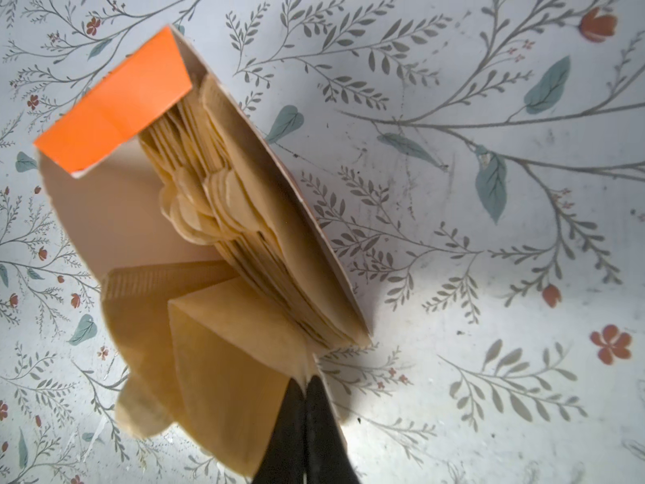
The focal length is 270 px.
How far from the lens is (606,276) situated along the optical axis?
0.142 meters

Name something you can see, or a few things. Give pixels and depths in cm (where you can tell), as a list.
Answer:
- brown coffee filter [227,360]
- open orange filter box [113,113]: 7.5 cm

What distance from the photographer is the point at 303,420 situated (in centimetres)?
7.3

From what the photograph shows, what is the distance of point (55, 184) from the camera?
75 millimetres

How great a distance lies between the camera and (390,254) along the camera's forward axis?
165mm

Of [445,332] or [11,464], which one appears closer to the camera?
[445,332]

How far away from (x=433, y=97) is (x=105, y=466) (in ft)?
1.123

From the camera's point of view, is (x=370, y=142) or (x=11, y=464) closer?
(x=370, y=142)

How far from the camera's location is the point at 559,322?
0.479 feet

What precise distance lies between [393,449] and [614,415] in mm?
107

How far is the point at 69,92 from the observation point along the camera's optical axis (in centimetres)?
22.7

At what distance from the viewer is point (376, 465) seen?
0.163 m

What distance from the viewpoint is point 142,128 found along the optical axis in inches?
3.04

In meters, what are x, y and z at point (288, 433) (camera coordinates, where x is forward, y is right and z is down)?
(0.067, -0.009, 0.044)

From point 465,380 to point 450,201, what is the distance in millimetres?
93

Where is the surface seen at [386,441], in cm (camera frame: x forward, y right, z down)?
(16.2, 3.7, 10.8)

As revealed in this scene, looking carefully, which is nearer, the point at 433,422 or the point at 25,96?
the point at 433,422

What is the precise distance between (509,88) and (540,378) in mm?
145
